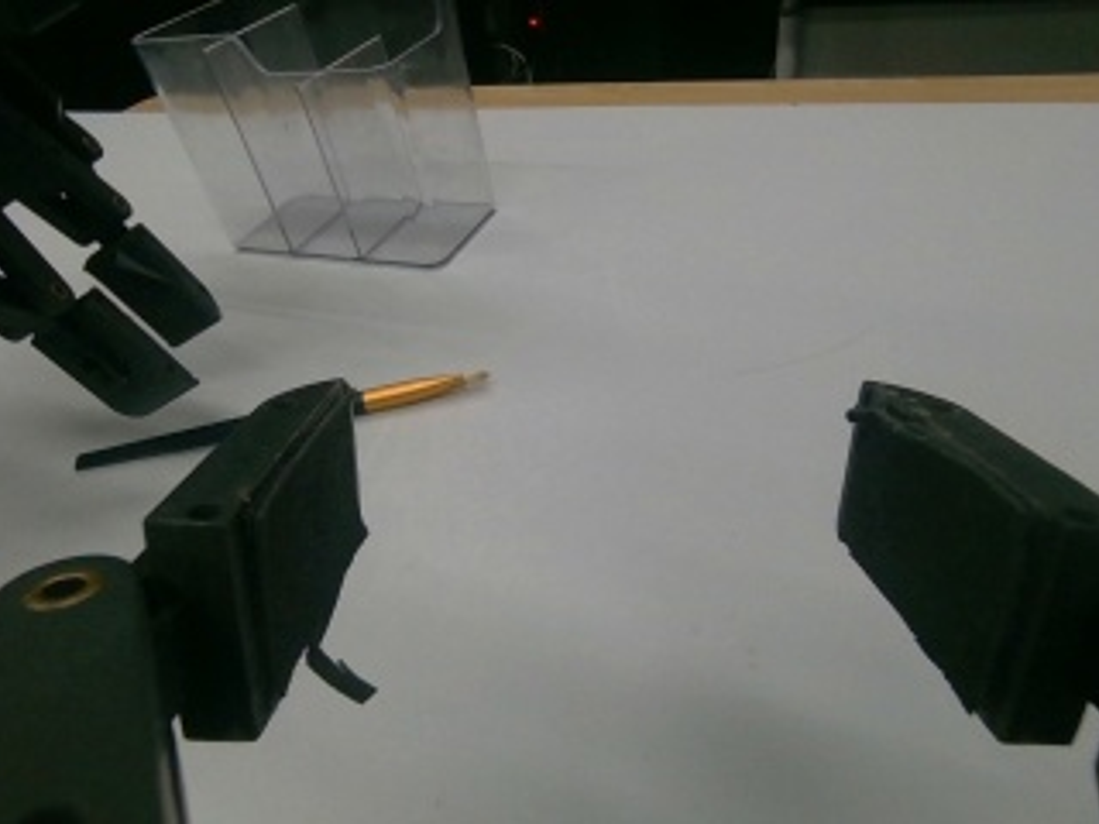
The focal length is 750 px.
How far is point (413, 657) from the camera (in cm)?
18.4
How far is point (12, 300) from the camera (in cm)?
18.7
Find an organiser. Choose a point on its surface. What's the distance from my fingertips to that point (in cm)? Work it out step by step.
Where the fingertips would meet: pixel (599, 455), depth ≈ 11.2 cm
Organiser: pixel (314, 90), depth ≈ 28.5 cm
Ahead = object depth − fingertip depth = 28.5 − 11.2 = 17.3 cm
Right of the fingertips ≈ -9.6 cm
Down from the fingertips ≈ -13.0 cm
Distance = √(ahead² + right² + down²) = √(17.3² + (-9.6)² + (-13.0)²) = 23.7 cm
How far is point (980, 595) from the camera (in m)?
0.074
